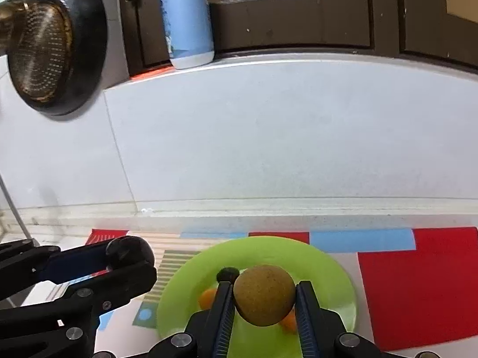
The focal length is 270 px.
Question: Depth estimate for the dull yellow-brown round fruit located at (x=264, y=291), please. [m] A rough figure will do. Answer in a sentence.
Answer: The estimated depth of the dull yellow-brown round fruit located at (x=264, y=291) from the camera is 0.10 metres.

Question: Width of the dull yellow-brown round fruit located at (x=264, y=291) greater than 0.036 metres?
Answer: No

